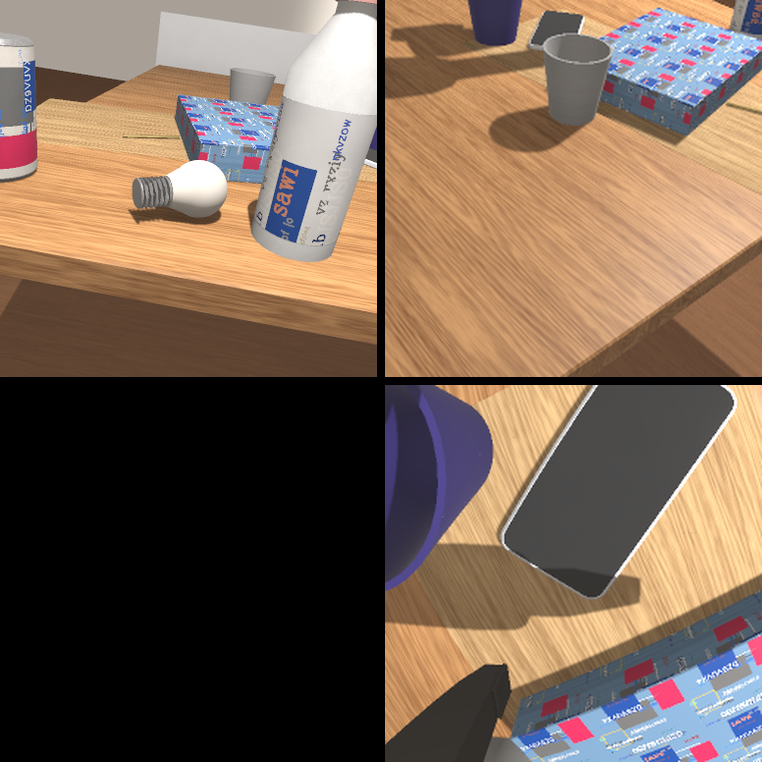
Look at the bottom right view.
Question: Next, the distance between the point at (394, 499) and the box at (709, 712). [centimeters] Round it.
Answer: Roughly 22 cm.

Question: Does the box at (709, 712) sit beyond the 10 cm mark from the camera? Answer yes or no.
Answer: Yes.

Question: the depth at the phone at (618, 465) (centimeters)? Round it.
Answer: Roughly 20 cm.

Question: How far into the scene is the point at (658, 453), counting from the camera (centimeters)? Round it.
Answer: Roughly 19 cm.

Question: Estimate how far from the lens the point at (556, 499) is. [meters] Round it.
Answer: Roughly 0.21 m.

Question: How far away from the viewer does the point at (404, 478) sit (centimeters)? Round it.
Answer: Roughly 21 cm.

